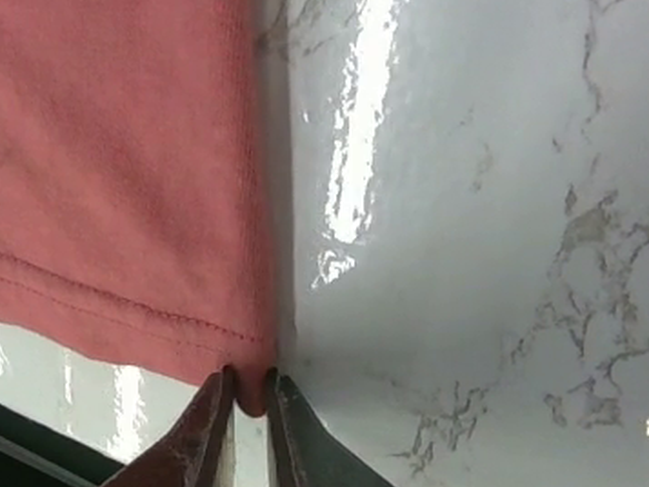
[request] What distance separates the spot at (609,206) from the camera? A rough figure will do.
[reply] about 0.11 m
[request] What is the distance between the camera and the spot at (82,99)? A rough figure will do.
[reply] about 0.14 m
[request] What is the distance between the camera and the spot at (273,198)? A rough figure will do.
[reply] about 0.14 m
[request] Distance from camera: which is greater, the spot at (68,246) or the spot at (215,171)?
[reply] the spot at (68,246)
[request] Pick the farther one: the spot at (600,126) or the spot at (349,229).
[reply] the spot at (349,229)
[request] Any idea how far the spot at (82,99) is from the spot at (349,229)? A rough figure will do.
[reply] about 0.06 m
